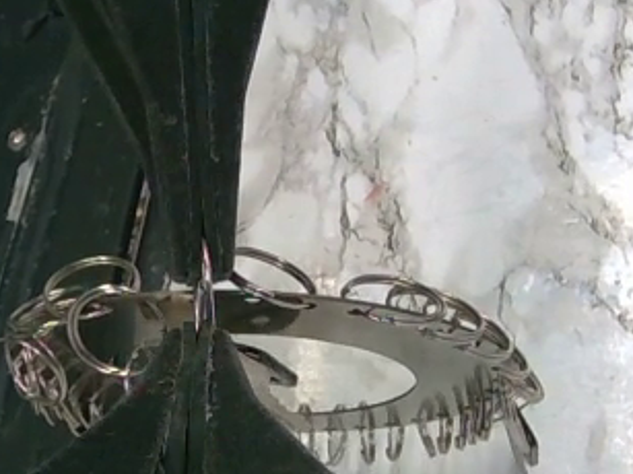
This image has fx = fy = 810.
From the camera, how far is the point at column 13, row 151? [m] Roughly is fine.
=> 0.43 m
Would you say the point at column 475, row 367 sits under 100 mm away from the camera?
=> No
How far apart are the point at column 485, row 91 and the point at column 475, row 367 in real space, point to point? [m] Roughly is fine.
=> 0.20 m
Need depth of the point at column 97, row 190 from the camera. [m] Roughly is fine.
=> 0.40 m
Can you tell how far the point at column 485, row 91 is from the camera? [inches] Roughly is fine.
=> 15 in
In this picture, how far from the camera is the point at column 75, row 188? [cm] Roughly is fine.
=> 41 cm
